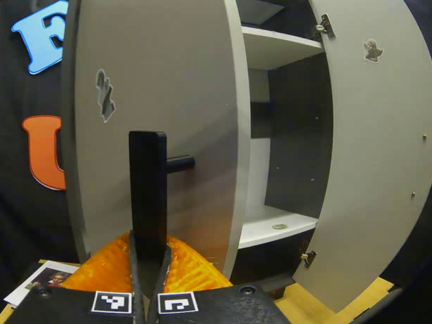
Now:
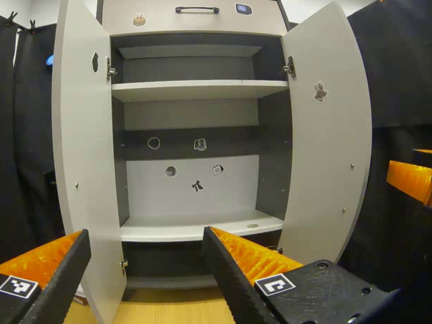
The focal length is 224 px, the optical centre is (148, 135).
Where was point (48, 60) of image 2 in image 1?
[15, 27]
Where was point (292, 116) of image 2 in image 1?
[331, 83]
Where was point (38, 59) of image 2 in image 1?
[2, 26]
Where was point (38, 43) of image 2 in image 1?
[5, 10]
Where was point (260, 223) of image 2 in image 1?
[287, 222]
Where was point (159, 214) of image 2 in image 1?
hidden
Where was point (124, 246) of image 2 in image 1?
hidden
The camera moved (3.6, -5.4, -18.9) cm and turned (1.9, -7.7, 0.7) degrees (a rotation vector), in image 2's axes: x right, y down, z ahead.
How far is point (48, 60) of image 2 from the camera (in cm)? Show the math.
Same point in image 1: (15, 27)
Lens distortion: too large to triangulate
Estimated depth ≈ 92.3 cm
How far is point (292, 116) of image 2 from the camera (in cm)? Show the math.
Same point in image 1: (331, 83)
Lens distortion: too large to triangulate
Estimated depth ≈ 45.5 cm
